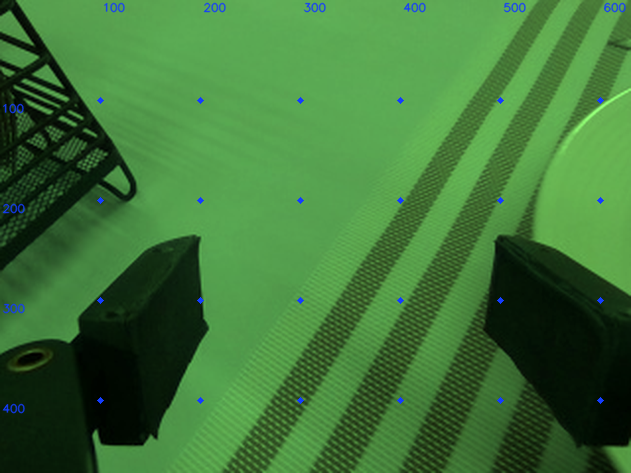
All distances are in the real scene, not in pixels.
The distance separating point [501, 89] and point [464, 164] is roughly 6 centimetres.
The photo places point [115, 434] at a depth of 7 centimetres.
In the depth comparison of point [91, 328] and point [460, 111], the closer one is point [91, 328].
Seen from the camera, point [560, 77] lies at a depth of 22 centimetres.
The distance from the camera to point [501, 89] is 22 centimetres.
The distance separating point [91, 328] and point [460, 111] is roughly 20 centimetres.
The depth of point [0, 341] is 16 centimetres.
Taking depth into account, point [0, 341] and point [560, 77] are 28 centimetres apart.
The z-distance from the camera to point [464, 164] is 19 centimetres.
